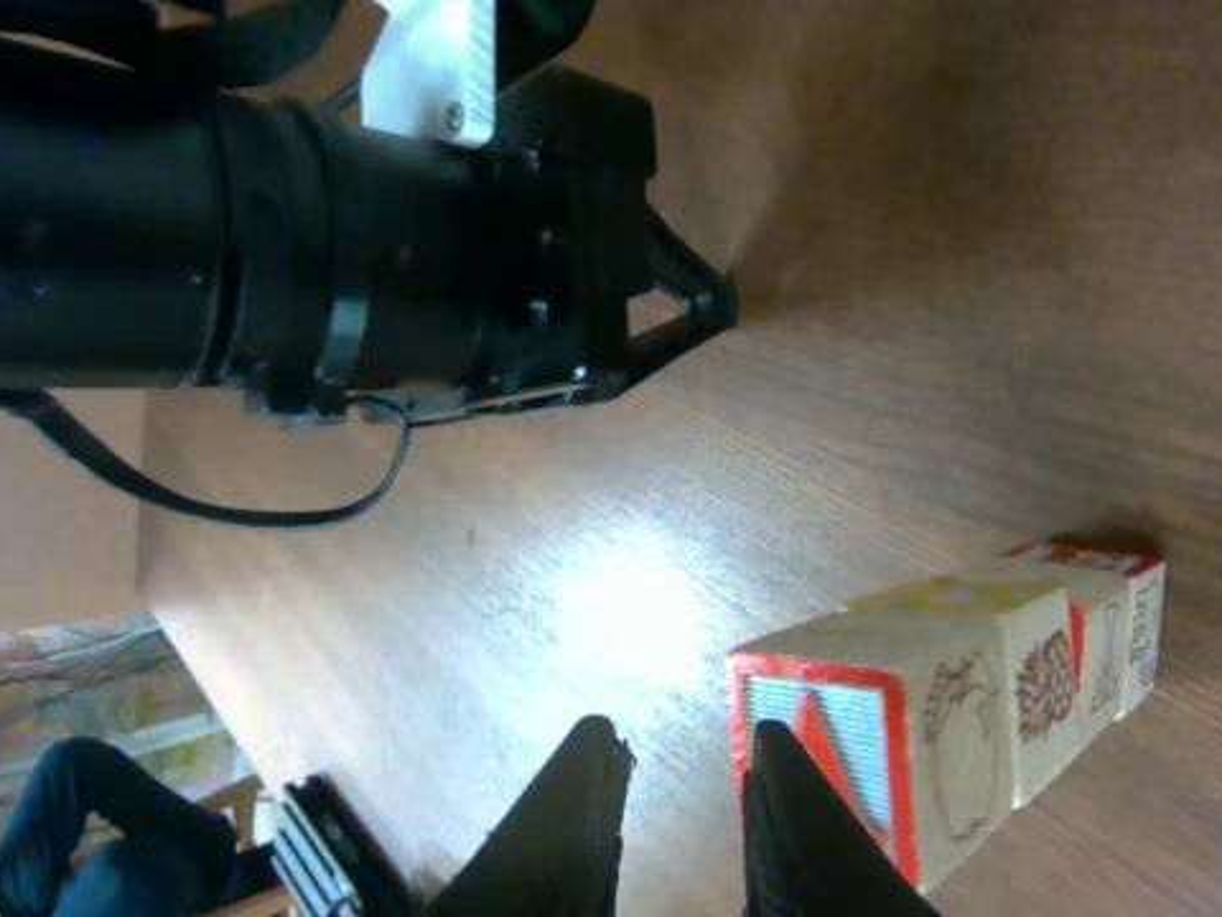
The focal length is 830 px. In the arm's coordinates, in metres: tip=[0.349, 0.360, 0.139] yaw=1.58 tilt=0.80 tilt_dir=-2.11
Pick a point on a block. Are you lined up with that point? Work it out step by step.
Block: pixel (1095, 571)
Going straight down, the gripper lands at: (783, 710)
Error right in the image: about 0.014 m
Error up in the image: about 0.008 m
Image right, in the arm's axes = (cos(yaw), sin(yaw)) = (cos(1.58), sin(1.58)) = (-0.009, 1.000)
Image up, in the arm's axes = (-sin(yaw), cos(yaw)) = (-1.000, -0.009)
Move = error right * image right + error up * image up = 0.014 * (-0.009, 1.000) + 0.008 * (-1.000, -0.009) = (-0.008, 0.014) m
Target = tip + move = (0.349, 0.360) + (-0.008, 0.014) = (0.341, 0.374) m
Distance to move = sqrt((-0.008)^2 + 0.014^2) = 0.016 m
Lined up (within 0.02 m)? 0.016 < 0.02, so yes
